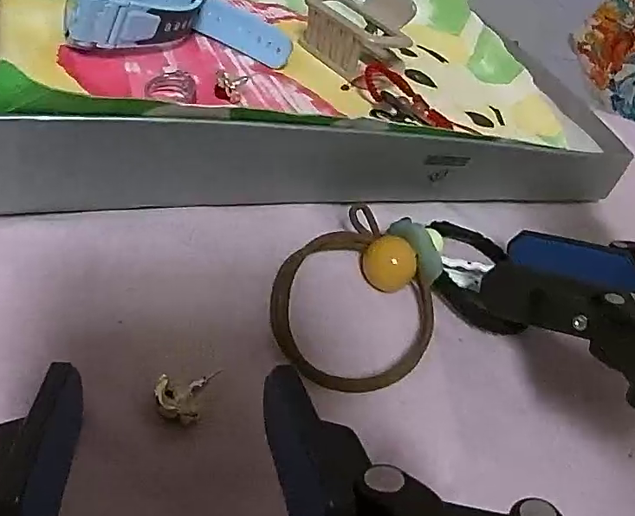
What's the spatial distance between the small gold earring at (179, 396) and the surface at (572, 181)?
[a] 71.6 centimetres
[b] 13.0 centimetres
[c] 40.5 centimetres
[d] 22.9 centimetres
=> [d] 22.9 centimetres
The blue watch at (139, 10) or the small gold earring at (179, 396): which one is nearer the camera?
[a] the blue watch
[b] the small gold earring
=> [b] the small gold earring
What's the distance to the surface at (307, 317) from the camera position?
[a] 9.0 centimetres
[b] 15.8 centimetres
=> [b] 15.8 centimetres
How far is the surface at (572, 181) from where the picture was taken?
[a] 14.8 centimetres
[b] 78.6 centimetres
[c] 45.1 centimetres
[d] 25.9 centimetres
=> [d] 25.9 centimetres
What's the straight distance from the surface at (262, 455) over to the blue watch at (139, 10)?
[a] 11.6 centimetres
[b] 40.0 centimetres
[c] 17.5 centimetres
[d] 26.5 centimetres
=> [c] 17.5 centimetres
Range to the surface at (102, 55)?
[a] 20.7 centimetres
[b] 13.6 centimetres
[c] 31.5 centimetres
[d] 47.9 centimetres
=> [a] 20.7 centimetres
What is the distance between the camera and the surface at (551, 76)?
[a] 114.3 centimetres
[b] 62.1 centimetres
[c] 33.7 centimetres
=> [c] 33.7 centimetres
How far from the surface at (314, 212) is the surface at (551, 76)?
[a] 120.4 centimetres
[b] 71.5 centimetres
[c] 25.2 centimetres
[d] 42.5 centimetres
=> [c] 25.2 centimetres
